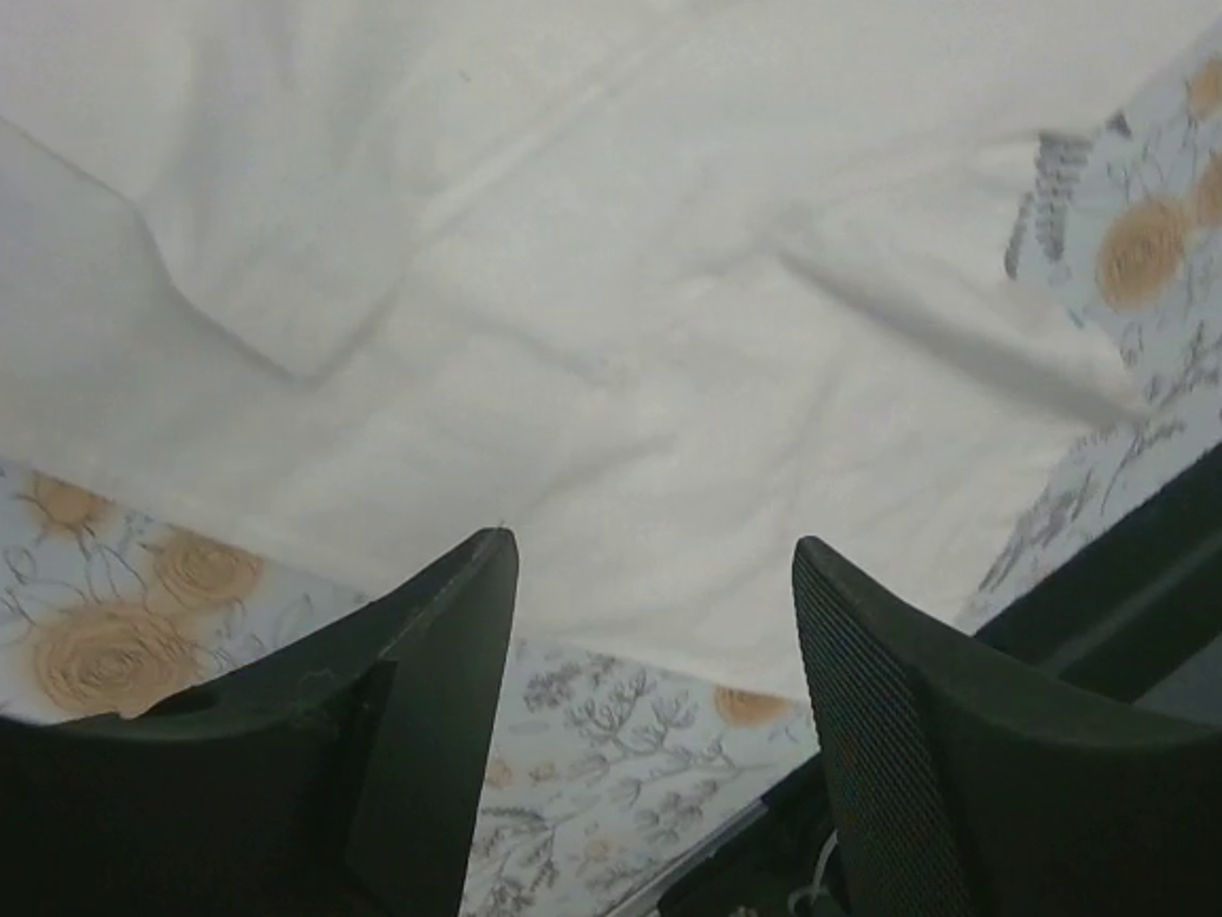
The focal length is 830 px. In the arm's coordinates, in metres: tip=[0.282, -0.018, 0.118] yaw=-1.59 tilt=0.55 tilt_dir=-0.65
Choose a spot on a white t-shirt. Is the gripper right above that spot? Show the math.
White t-shirt: at (627, 253)
Where the gripper would land: (525, 364)
Gap right in the image ≈ 0.031 m
Gap up in the image ≈ 0.031 m
Image right, in the arm's axes = (cos(yaw), sin(yaw)) = (cos(-1.59), sin(-1.59)) = (-0.019, -1.000)
Image up, in the arm's axes = (-sin(yaw), cos(yaw)) = (1.000, -0.019)
Move = gap right × image right + gap up × image up = 0.031 × (-0.019, -1.000) + 0.031 × (1.000, -0.019) = (0.030, -0.032) m
Goal = tip + move = (0.282, -0.018) + (0.030, -0.032) = (0.312, -0.050) m
Length of the move = √(0.030² + (-0.032)²) = 0.044 m
Lined up (within 0.02 m)? 0.044 ≥ 0.02, so no
